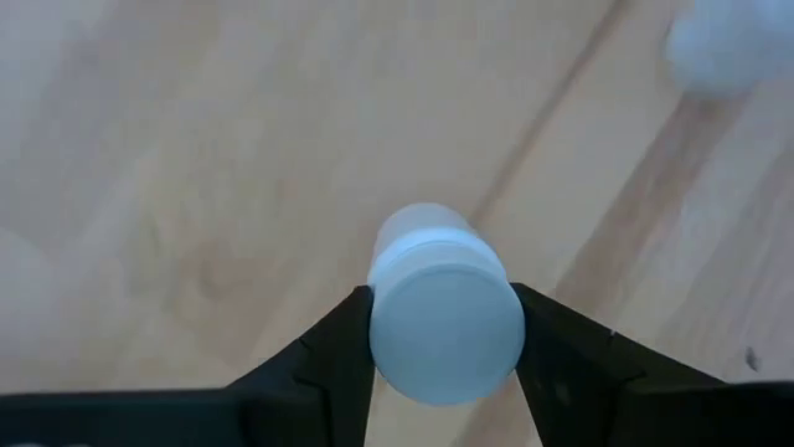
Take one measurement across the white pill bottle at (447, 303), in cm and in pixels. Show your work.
Actual size ≈ 3.4 cm
Endpoints: (372, 306), (518, 301)
Size in the image = sqrt((518 - 372)^2 + (306 - 301)^2) = 146 px
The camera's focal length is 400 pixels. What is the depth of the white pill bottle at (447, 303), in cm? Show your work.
Depth = focal length * actual size / size in the image = 400 * 3.4 / 146 = 9.3 cm
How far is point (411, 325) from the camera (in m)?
0.093
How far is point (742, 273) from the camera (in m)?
0.175
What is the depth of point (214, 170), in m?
0.181
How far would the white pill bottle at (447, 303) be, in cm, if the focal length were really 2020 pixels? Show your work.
Depth = focal length * actual size / size in the image = 2020 * 3.4 / 146 = 47.0 cm
